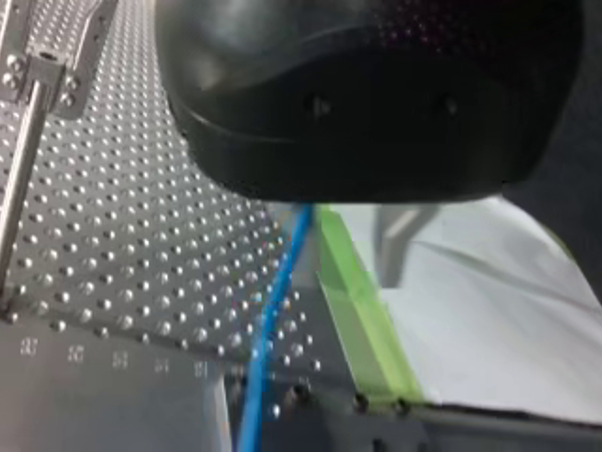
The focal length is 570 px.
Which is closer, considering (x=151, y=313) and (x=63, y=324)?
(x=63, y=324)

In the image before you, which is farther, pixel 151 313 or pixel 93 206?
pixel 93 206

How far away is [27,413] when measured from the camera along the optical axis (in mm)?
228

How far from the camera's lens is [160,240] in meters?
0.360

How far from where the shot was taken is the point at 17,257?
0.293 meters

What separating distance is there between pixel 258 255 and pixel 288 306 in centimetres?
4.9

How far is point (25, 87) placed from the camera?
208mm

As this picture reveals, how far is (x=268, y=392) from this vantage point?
286mm

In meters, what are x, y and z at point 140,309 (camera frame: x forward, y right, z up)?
(0.303, -0.085, -0.044)

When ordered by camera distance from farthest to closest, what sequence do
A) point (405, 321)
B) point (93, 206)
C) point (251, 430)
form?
point (405, 321) > point (93, 206) > point (251, 430)

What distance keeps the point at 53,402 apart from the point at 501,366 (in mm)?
316

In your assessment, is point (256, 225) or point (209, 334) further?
point (256, 225)

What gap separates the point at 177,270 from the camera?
34.3cm

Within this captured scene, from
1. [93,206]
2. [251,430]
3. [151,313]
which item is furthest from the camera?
[93,206]

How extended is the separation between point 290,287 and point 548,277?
1.244ft

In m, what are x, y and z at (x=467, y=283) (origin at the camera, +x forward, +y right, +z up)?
(0.516, 0.151, -0.052)

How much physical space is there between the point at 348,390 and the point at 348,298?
0.293ft

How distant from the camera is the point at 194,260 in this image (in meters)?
0.356

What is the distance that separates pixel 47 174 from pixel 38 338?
0.452ft

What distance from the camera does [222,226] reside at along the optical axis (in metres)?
0.401

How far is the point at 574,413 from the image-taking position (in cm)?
41.9

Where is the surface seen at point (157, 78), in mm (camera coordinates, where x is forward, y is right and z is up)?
(567, -141, 144)

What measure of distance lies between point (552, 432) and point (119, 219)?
32.4 cm
